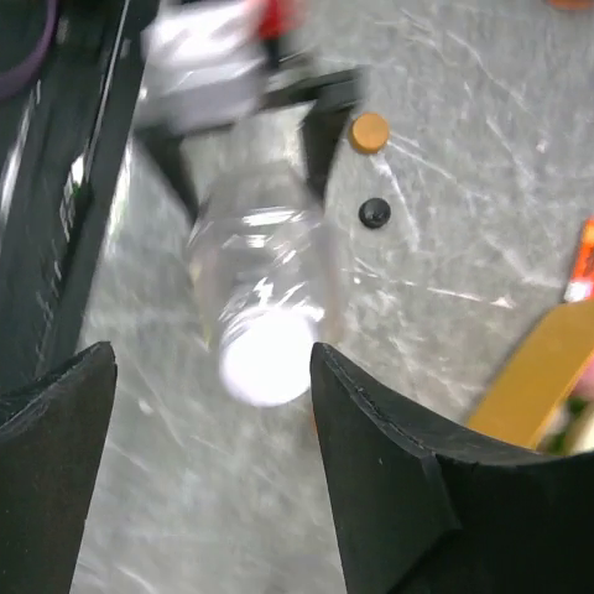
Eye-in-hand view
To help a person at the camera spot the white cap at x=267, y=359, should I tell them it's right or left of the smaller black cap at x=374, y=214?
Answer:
left
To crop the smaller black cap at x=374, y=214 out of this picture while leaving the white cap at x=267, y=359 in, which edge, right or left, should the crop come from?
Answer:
right
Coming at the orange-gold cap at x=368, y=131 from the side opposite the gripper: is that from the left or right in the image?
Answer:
right
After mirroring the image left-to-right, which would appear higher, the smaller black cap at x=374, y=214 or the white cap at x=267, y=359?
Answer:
the smaller black cap
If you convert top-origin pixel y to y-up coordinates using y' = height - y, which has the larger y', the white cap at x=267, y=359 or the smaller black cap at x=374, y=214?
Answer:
the smaller black cap
